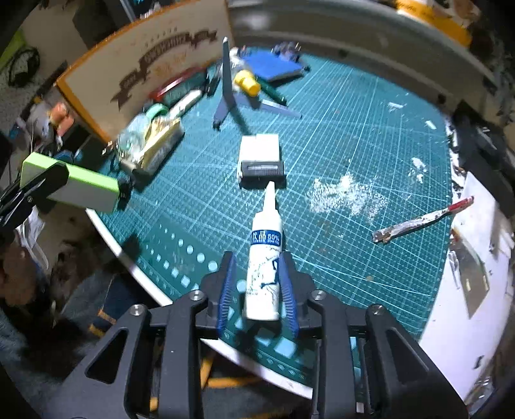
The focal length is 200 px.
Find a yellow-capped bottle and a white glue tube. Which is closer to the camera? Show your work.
Yellow-capped bottle: at (246, 82), depth ≈ 21.4 cm
White glue tube: at (264, 264), depth ≈ 13.0 cm
Comparison: 13.0 < 21.4
Answer: white glue tube
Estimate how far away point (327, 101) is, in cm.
22.5
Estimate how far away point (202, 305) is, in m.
0.075
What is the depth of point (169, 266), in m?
0.160
